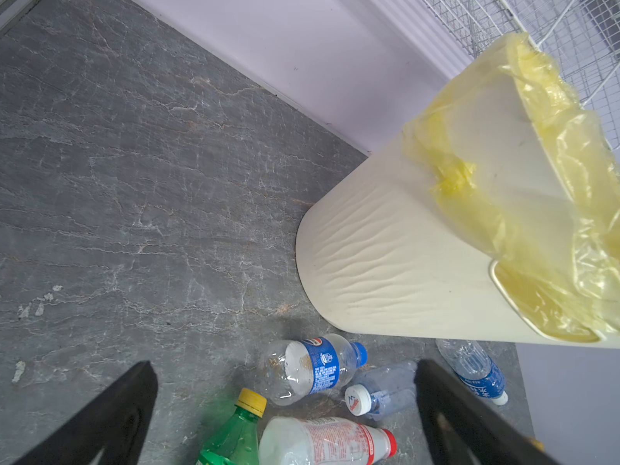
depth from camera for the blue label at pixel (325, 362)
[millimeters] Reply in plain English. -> In camera coordinates, the blue label at pixel (325, 362) has a depth of 313 millimeters.
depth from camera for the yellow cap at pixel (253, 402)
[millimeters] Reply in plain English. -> In camera coordinates, the yellow cap at pixel (253, 402) has a depth of 274 millimeters.
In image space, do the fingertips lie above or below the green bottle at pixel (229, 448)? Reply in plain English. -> In the image, the fingertips are above the green bottle at pixel (229, 448).
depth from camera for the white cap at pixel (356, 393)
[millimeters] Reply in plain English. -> In camera coordinates, the white cap at pixel (356, 393) has a depth of 346 millimeters.
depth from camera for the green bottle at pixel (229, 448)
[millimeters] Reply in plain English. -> In camera coordinates, the green bottle at pixel (229, 448) has a depth of 245 millimeters.
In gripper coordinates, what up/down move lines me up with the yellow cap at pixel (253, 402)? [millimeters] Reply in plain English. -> The up/down move of the end effector in its own frame that lines it up with the yellow cap at pixel (253, 402) is 187 millimeters down.
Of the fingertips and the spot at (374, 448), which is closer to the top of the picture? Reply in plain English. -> The fingertips are nearer the top of the picture than the spot at (374, 448).
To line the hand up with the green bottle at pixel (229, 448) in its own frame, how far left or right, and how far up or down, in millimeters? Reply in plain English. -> The in-plane displacement from the gripper axis to the green bottle at pixel (229, 448) amounts to 45 millimeters to the left and 194 millimeters down.
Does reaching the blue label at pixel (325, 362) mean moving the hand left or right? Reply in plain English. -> Aligning the TCP with the blue label at pixel (325, 362) requires a shift to the right.
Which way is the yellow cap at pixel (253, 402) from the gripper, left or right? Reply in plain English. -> For alignment with the yellow cap at pixel (253, 402), the direction of travel is left.
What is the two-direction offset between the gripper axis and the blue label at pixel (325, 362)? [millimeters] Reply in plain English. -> Aligning the claw with the blue label at pixel (325, 362) in gripper coordinates takes 58 millimeters to the right and 186 millimeters down.
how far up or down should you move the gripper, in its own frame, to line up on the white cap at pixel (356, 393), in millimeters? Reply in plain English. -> In gripper coordinates, the vertical delta from the gripper's pointing axis to the white cap at pixel (356, 393) is 249 millimeters down.
